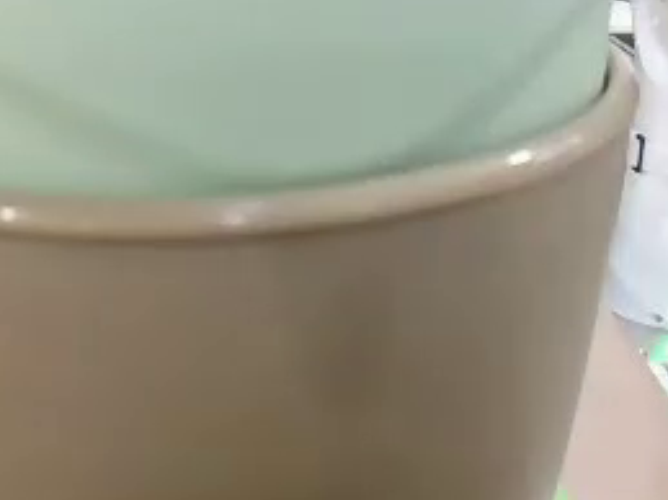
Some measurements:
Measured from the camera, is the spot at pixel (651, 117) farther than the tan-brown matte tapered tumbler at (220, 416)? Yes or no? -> Yes
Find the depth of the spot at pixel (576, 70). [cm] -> Around 6.9 cm
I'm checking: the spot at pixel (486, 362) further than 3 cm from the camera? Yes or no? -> Yes
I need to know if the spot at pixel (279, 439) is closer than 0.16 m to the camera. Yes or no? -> Yes
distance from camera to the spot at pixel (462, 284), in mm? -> Around 66 mm
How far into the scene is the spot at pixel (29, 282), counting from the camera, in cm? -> Around 6.0 cm
